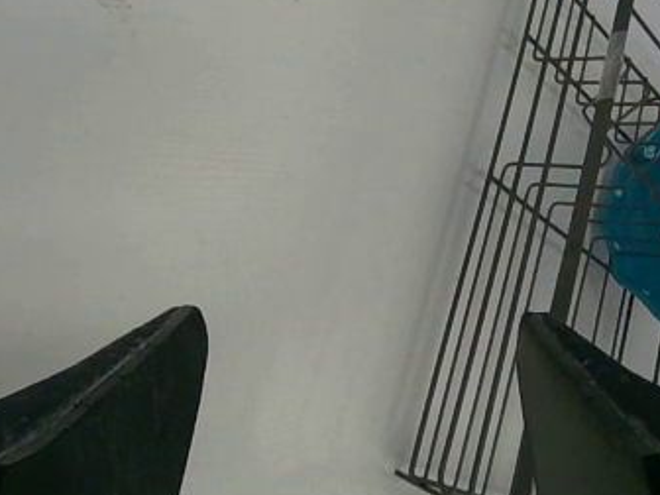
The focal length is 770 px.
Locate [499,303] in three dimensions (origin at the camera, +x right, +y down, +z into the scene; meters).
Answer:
(0.117, 0.038, 0.521)

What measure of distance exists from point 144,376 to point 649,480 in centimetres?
7.2

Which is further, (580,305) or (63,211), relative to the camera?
(580,305)

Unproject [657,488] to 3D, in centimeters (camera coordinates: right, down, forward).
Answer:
(3.2, 2.3, 7.2)

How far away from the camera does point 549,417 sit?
0.120m

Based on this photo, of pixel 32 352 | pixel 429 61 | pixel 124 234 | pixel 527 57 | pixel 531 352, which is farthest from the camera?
pixel 527 57

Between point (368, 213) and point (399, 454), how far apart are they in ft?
0.479

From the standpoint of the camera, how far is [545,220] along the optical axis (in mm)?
546

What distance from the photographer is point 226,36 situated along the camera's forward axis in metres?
0.384

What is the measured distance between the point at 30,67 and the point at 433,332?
0.276m

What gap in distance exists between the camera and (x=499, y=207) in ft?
1.725

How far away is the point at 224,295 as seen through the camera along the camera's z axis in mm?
383

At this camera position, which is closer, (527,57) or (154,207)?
(154,207)

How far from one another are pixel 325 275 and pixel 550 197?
22.4 centimetres

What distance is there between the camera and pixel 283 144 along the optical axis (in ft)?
1.333

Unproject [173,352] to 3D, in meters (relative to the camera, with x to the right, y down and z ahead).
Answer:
(-0.026, 0.017, 0.131)

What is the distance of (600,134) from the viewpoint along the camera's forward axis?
1.334 feet

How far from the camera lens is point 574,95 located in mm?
586

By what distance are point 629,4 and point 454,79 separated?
0.117m

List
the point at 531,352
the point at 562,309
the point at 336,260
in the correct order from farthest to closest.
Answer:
the point at 336,260, the point at 562,309, the point at 531,352

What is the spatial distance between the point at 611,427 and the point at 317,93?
353 millimetres

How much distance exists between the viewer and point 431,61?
48.1cm
